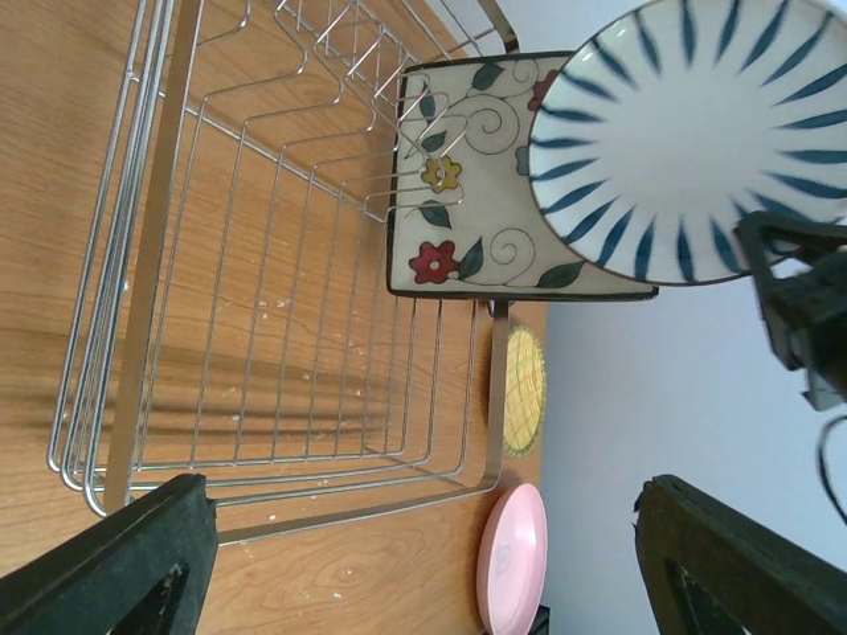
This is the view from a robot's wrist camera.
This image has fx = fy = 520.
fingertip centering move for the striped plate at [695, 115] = Right by 18cm and up by 5cm.
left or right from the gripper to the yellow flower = Right.
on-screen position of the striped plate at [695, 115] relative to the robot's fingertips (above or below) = Above.
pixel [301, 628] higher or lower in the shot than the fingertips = Lower.
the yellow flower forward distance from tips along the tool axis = 38cm.
